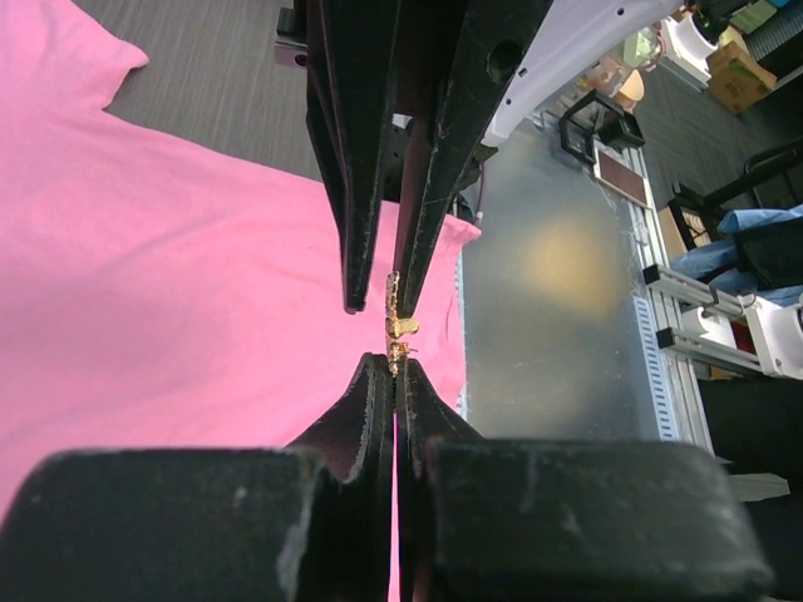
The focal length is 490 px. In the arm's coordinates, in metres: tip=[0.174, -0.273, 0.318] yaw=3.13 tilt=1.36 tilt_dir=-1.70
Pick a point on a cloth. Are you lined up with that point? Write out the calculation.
Cloth: at (173, 316)
Where the gripper would land if it went straight down: (214, 475)
Gap right in the picture: about -0.052 m
Gap up in the picture: about 0.124 m
Picture right, in the arm's axes = (cos(yaw), sin(yaw)) = (cos(3.13), sin(3.13)) = (-1.000, 0.012)
Picture up, in the arm's axes = (-sin(yaw), cos(yaw)) = (-0.012, -1.000)
Move = gap right * picture right + gap up * picture up = -0.052 * (-1.000, 0.012) + 0.124 * (-0.012, -1.000) = (0.051, -0.125) m
Target = tip + move = (0.174, -0.273) + (0.051, -0.125) = (0.225, -0.398) m
Length of the move = sqrt(0.051^2 + (-0.125)^2) = 0.135 m
Lined up (within 0.02 m)? 0.135 >= 0.02, so no
